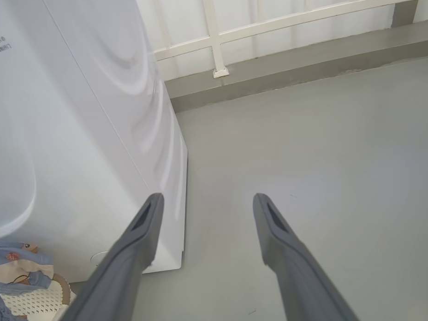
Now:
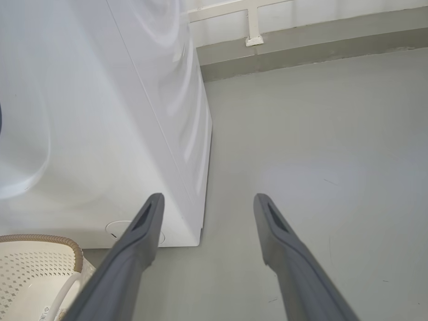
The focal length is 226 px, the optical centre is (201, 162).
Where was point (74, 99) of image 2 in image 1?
[57, 150]
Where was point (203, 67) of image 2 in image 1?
[174, 99]
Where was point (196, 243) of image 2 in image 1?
[178, 266]
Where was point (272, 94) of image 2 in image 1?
[241, 119]
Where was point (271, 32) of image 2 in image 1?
[235, 63]
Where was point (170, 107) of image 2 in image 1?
[143, 144]
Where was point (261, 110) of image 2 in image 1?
[232, 135]
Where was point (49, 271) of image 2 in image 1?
[36, 310]
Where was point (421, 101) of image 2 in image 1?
[368, 117]
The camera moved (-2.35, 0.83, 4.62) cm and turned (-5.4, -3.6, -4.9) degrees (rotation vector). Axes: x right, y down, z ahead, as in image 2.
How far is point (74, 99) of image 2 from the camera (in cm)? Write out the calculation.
In image 1: (57, 150)
Lens distortion: small
Without the rotation = (57, 150) rotated by (5.4, 3.6, 4.9) degrees = (77, 118)
Shift in y = 118 - 99 = 19 px
Pixels from centre = 118 - 162 = -44 px
Depth = (focal length · move down - pixels from centre · move ahead) / shift = (226 · 0.83 - (-44) · 4.62) / 19 = (187.58 - (-203.28)) / 19 = 390.86 / 19 = 20.6 cm
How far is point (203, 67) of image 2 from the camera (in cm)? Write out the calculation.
In image 1: (174, 99)
Lens distortion: small
Without the rotation = (174, 99) rotated by (5.4, 3.6, 4.9) degrees = (194, 74)
Shift in x = 194 - 203 = -9 px, too small to triangulate
Depth by eye ≈ 85.9 cm
